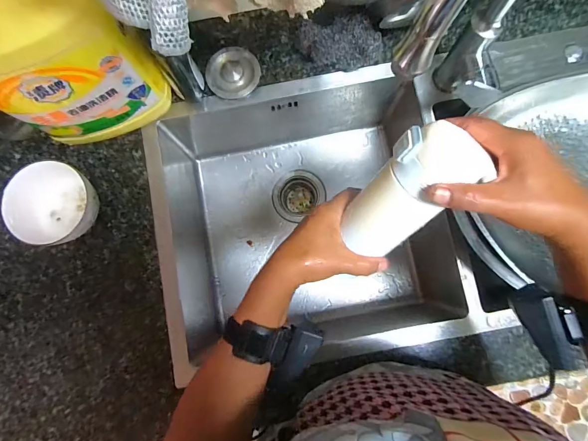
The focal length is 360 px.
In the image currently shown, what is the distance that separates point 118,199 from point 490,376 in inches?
24.01

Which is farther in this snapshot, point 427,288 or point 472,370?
point 427,288

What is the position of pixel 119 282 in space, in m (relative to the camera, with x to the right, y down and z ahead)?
(-0.267, 0.094, 0.545)

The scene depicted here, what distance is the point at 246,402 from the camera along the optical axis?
0.345 m

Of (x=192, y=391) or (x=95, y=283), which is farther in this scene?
(x=95, y=283)

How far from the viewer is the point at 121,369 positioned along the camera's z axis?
0.531 metres

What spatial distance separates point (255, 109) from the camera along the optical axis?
2.314 feet

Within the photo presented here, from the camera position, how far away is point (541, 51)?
56.6 centimetres

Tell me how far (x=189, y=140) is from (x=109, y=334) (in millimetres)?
420

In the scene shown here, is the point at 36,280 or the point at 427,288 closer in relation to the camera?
the point at 36,280

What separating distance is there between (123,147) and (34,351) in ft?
1.103

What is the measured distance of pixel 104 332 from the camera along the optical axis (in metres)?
0.540

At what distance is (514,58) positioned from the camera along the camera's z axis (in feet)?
1.849

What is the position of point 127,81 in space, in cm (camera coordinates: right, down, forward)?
(-20.8, -17.4, 44.6)

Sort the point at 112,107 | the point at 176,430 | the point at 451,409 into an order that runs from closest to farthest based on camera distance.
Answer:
the point at 451,409 → the point at 176,430 → the point at 112,107

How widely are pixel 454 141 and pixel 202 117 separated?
0.567m

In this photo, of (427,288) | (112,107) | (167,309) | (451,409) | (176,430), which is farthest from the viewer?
(427,288)

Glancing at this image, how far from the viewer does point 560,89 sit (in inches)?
21.29

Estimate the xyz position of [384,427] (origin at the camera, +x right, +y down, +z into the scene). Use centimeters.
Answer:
(7.0, 15.9, 27.3)

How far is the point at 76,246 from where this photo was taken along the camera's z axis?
0.547 metres

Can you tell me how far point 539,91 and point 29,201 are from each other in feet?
2.540

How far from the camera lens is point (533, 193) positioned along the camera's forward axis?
27.7 centimetres

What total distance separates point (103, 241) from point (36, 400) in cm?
25.1
